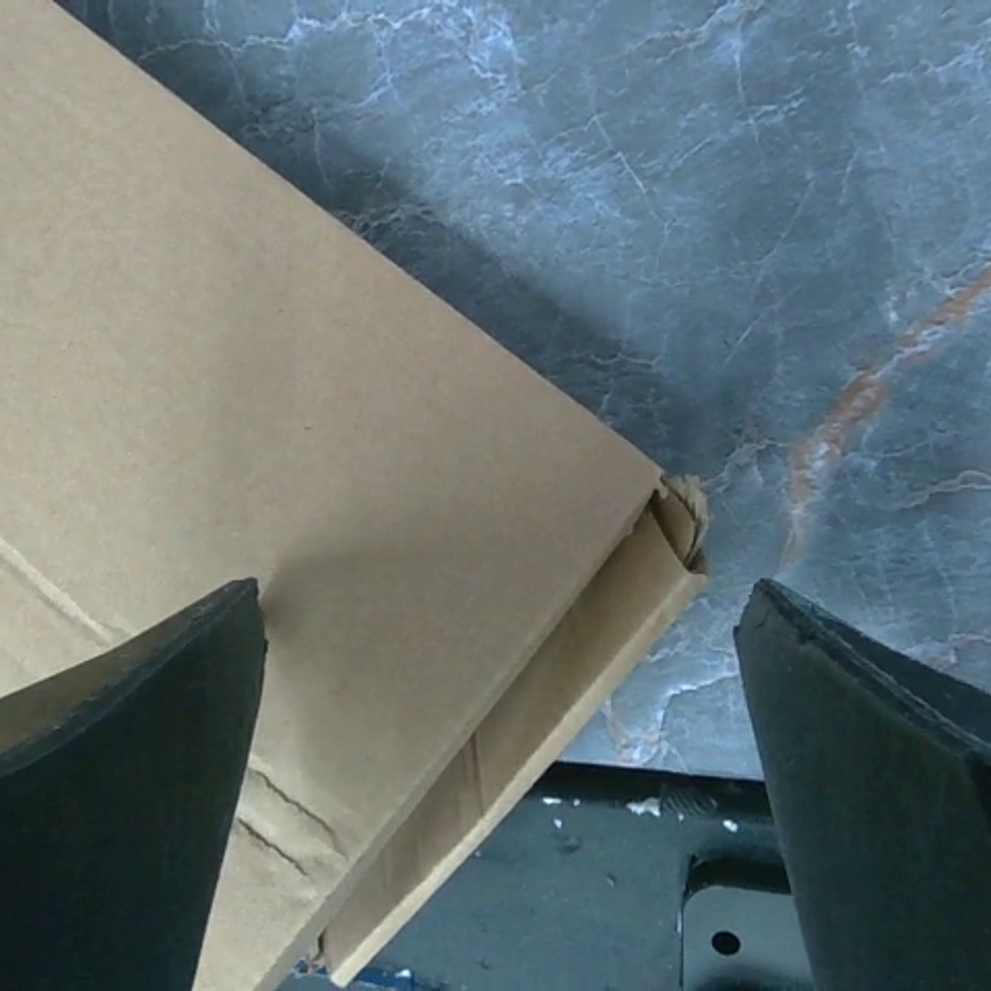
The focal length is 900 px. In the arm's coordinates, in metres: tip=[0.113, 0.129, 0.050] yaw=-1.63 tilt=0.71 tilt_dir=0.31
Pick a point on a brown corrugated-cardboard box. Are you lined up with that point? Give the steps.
Brown corrugated-cardboard box: pixel (54, 391)
Going straight down, the gripper lands at: (503, 595)
Gap right in the image ≈ -0.080 m
Gap up in the image ≈ 0.033 m
Image right, in the arm's axes = (cos(yaw), sin(yaw)) = (cos(-1.63), sin(-1.63)) = (-0.059, -0.998)
Image up, in the arm's axes = (-sin(yaw), cos(yaw)) = (0.998, -0.059)
Move = gap right · image right + gap up · image up = -0.080 · (-0.059, -0.998) + 0.033 · (0.998, -0.059) = (0.038, 0.078) m
Goal = tip + move = (0.113, 0.129) + (0.038, 0.078) = (0.151, 0.207) m
Length of the move = √(0.038² + 0.078²) = 0.087 m
Lined up (within 0.02 m)? 0.087 ≥ 0.02, so no
